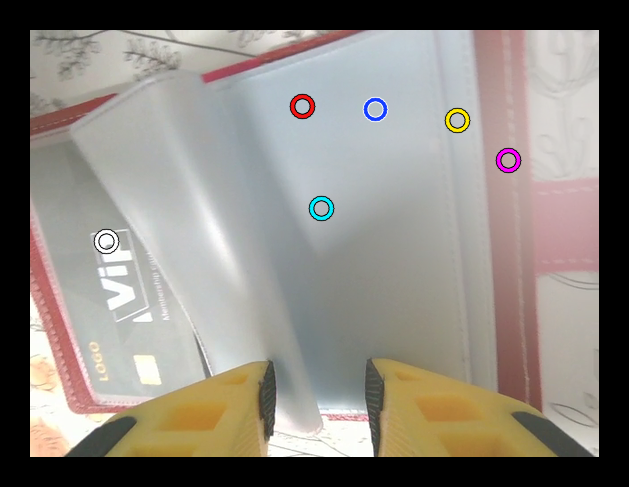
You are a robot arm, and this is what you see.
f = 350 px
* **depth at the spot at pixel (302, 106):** 8.2cm
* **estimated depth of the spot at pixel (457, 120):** 7.8cm
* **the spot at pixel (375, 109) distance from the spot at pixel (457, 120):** 1.9cm
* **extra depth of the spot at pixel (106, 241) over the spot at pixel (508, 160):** 2.6cm
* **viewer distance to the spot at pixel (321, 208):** 8.6cm
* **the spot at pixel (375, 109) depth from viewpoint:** 7.8cm
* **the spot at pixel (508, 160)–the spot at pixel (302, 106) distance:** 4.9cm
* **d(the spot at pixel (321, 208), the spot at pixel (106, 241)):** 6.8cm
